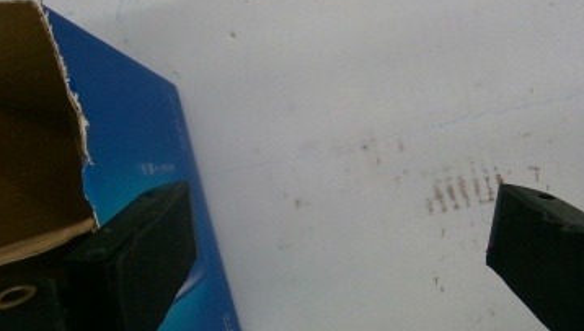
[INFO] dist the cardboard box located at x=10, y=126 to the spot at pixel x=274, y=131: 0.19 m
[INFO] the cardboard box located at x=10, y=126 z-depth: 0.25 m
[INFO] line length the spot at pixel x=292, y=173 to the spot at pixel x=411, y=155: 0.11 m
